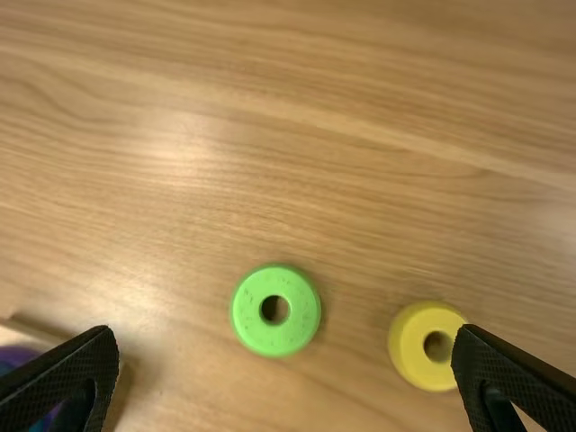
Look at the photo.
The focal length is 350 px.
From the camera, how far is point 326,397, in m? Roughly 0.205 m.
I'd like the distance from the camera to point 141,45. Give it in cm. Roughly 25.3 cm.
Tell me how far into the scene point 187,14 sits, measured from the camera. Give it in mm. Roughly 257 mm.
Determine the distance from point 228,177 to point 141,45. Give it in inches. Roughly 4.8 in.
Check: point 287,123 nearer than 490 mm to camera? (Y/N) Y.
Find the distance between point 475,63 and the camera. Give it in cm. Roughly 24.4 cm.
